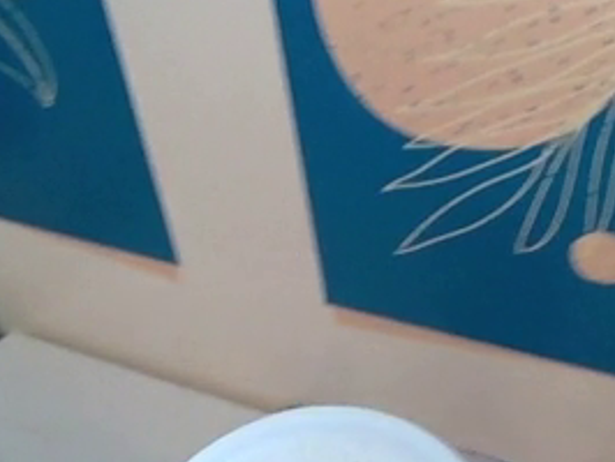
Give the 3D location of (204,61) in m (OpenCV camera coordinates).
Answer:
(-0.060, -0.102, 0.552)

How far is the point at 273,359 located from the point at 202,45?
10.07 inches

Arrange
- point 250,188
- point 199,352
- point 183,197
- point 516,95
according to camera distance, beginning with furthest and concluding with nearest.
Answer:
point 199,352 > point 183,197 > point 250,188 > point 516,95

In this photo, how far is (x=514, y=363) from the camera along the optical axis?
566 millimetres

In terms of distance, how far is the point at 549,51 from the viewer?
0.430 m

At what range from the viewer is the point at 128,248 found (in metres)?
0.705

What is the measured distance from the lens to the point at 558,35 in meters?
0.422

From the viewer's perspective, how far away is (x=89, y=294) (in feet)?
2.526

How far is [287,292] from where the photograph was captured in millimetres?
639

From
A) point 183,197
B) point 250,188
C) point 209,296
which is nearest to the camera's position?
point 250,188

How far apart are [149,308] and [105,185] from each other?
0.375ft

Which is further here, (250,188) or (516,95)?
(250,188)

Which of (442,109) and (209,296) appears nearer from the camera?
(442,109)

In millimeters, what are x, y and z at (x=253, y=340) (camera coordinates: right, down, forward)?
(-39, 82, 692)

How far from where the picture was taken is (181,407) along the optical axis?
29.26 inches

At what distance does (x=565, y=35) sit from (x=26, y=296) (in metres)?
0.565

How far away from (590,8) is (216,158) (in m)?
0.274

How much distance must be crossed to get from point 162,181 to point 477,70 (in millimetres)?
263

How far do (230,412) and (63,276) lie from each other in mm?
180

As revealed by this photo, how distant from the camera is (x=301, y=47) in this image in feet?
1.666

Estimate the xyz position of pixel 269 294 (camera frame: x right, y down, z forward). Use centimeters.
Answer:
(-2.5, 4.5, 65.1)

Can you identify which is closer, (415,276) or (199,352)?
(415,276)

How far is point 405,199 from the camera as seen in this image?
1.751ft
